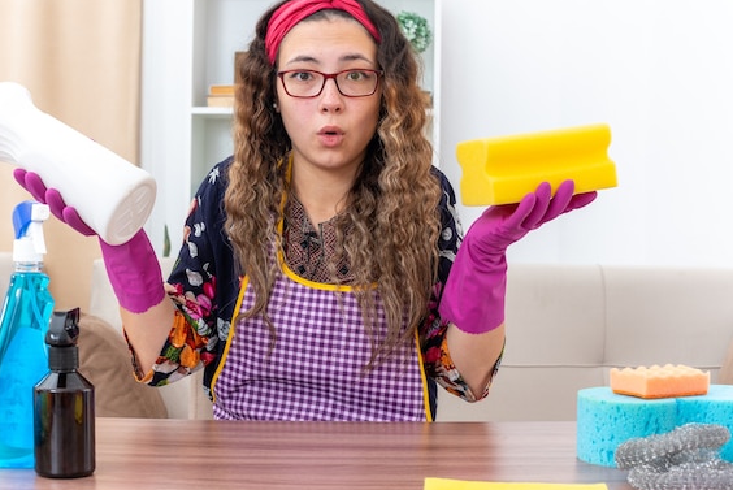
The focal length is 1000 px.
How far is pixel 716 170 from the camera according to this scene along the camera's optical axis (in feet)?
10.3

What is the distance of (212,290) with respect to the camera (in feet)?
4.98

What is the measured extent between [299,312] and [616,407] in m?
0.55

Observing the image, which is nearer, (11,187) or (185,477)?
(185,477)

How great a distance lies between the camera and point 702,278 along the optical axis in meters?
2.56

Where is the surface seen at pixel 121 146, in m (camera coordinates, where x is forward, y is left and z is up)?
(3.33, 0.82, 0.33)

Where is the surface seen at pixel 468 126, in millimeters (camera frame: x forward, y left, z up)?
(3260, -333, 386)

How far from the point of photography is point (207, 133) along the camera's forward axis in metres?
3.38

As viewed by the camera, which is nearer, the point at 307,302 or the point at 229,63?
the point at 307,302

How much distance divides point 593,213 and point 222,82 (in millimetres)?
1301

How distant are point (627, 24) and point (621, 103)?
0.25 meters

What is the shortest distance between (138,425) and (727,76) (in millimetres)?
2519

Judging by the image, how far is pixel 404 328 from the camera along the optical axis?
4.81ft

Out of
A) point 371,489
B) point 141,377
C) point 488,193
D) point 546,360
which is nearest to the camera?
point 371,489

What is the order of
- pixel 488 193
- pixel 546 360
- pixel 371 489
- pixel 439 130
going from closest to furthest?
pixel 371 489 < pixel 488 193 < pixel 546 360 < pixel 439 130

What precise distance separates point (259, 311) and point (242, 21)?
2.10 m

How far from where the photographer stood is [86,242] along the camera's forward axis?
10.9 feet

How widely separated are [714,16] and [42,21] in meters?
2.18

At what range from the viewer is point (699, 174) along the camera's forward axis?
10.4 feet

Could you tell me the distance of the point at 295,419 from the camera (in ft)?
4.78

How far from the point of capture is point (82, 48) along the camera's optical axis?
3.35 meters

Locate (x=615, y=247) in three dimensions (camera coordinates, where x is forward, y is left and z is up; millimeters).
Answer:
(3211, -798, -8)
